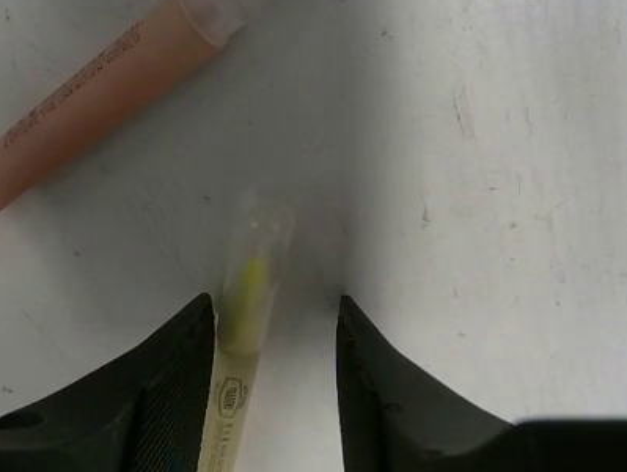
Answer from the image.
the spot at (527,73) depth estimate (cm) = 10.9
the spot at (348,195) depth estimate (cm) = 12.7
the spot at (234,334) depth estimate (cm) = 15.0
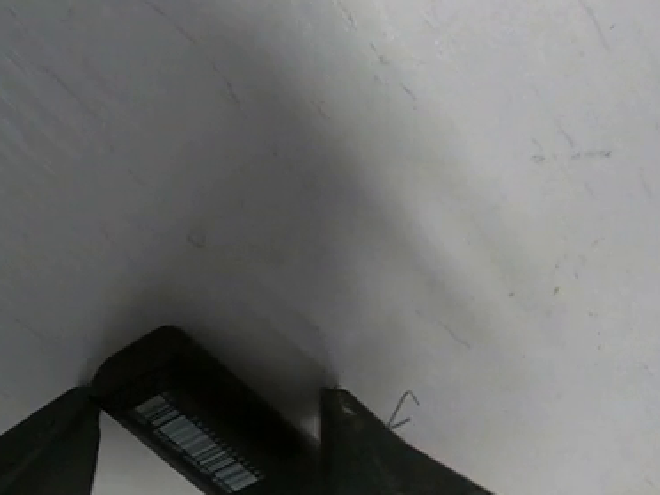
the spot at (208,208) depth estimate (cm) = 11.7
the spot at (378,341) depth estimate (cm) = 14.3
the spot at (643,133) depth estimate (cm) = 12.1
